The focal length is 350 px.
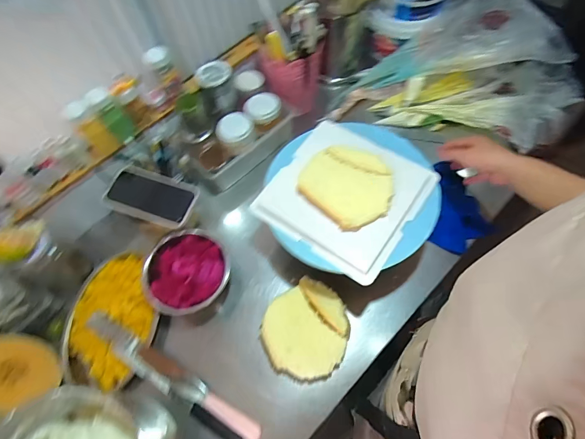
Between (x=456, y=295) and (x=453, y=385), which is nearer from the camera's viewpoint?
(x=453, y=385)

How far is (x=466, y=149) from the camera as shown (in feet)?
1.921

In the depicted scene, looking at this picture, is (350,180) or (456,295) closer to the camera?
(456,295)

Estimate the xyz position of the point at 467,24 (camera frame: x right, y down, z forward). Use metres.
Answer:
(0.386, -0.429, 0.770)

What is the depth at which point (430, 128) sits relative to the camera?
0.809 metres

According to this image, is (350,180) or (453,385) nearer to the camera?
(453,385)

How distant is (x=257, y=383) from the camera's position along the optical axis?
23.77 inches

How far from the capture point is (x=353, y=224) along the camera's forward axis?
21.43 inches

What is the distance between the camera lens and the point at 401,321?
0.637m

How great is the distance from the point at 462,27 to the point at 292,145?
492 mm

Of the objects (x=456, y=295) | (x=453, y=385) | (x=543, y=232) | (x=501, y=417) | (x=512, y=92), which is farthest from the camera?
(x=512, y=92)

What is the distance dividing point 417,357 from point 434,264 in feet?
1.109

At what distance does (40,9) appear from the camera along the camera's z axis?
1.619 feet

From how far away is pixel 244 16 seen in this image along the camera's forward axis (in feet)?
2.533

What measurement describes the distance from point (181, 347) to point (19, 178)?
40.4cm

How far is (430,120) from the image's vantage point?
80.4 centimetres

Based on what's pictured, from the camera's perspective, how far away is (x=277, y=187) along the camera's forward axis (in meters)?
0.603

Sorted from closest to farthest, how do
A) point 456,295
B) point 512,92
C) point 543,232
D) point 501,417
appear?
point 501,417 < point 543,232 < point 456,295 < point 512,92

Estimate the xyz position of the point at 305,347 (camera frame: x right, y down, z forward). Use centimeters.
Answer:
(2.2, 21.7, 58.6)

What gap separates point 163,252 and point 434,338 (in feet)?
1.647

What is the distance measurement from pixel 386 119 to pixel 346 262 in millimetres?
431

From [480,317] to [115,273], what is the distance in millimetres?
638

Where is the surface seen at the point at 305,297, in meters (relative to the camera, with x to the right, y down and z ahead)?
(0.024, 0.142, 0.628)
